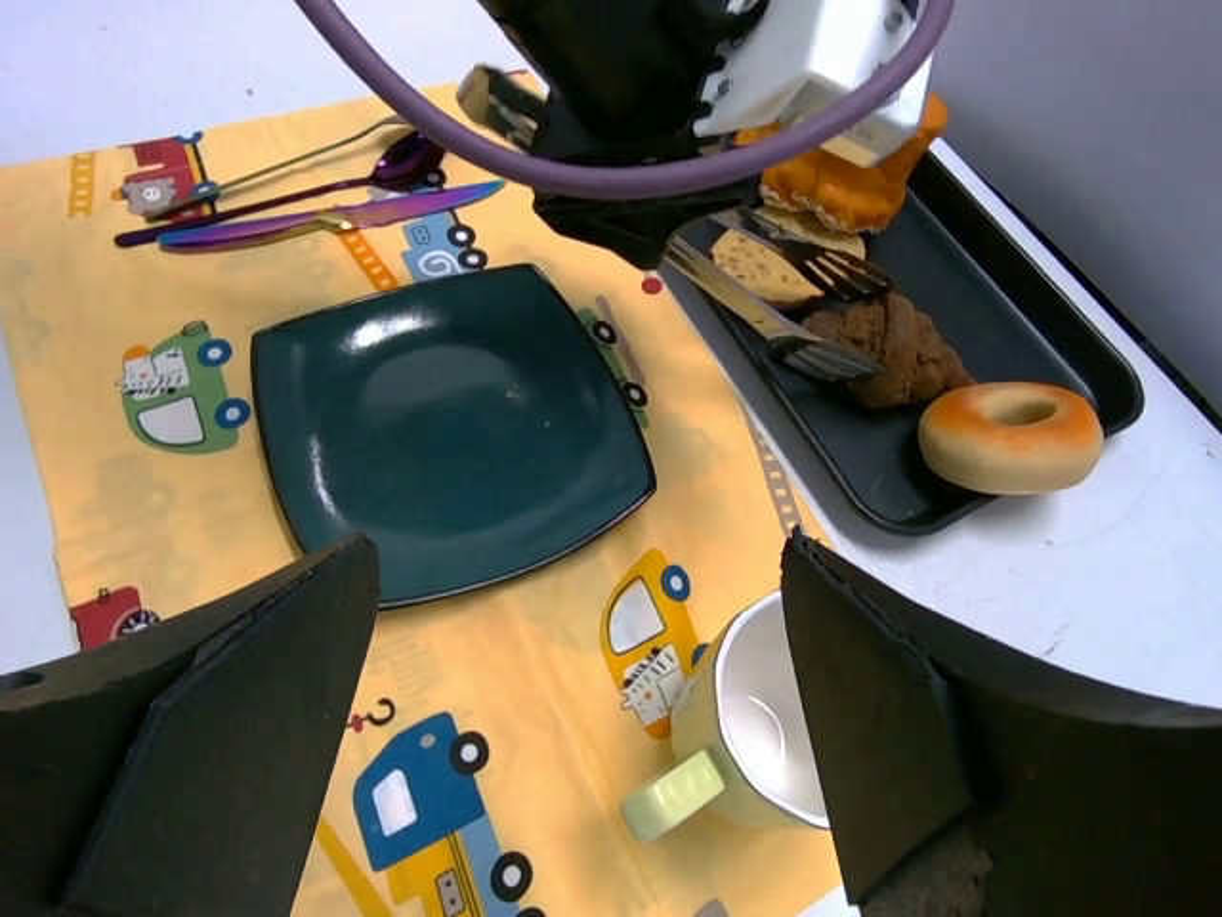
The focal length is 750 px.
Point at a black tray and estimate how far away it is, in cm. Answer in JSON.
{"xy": [995, 306], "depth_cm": 52.4}
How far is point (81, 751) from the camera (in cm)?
6.3
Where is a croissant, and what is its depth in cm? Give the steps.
Position in the image: (898, 335)
Opposite edges: (855, 304), (925, 402)
Apparent size = √((925 - 855)² + (402 - 304)²) = 120 px
True size ≈ 7.4 cm
Depth = focal length · true size / apparent size = 750 · 7.4 / 120 = 46.2 cm
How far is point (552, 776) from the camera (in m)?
0.337
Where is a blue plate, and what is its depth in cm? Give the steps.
Position in the image: (447, 419)
Opposite edges: (274, 484), (618, 386)
Apparent size = √((618 - 274)² + (484 - 386)²) = 358 px
True size ≈ 18.5 cm
Depth = focal length · true size / apparent size = 750 · 18.5 / 358 = 38.8 cm
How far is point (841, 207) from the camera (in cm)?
47.8
